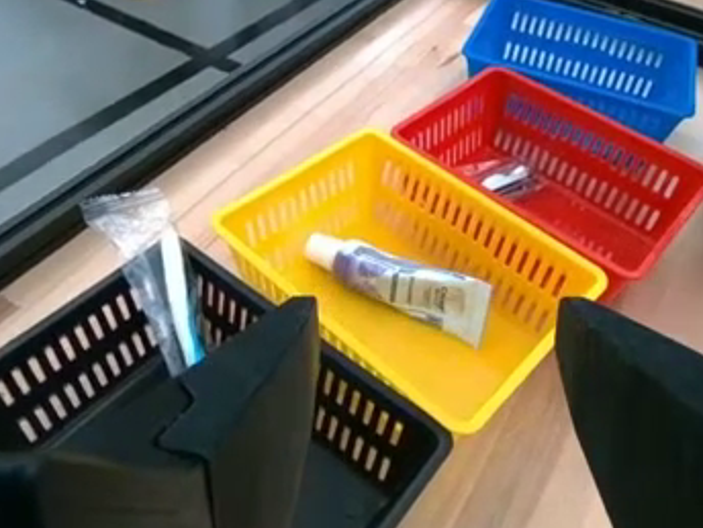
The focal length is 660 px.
Please estimate the fingertips' distance from the baskets near 428,242.

25.5 centimeters.

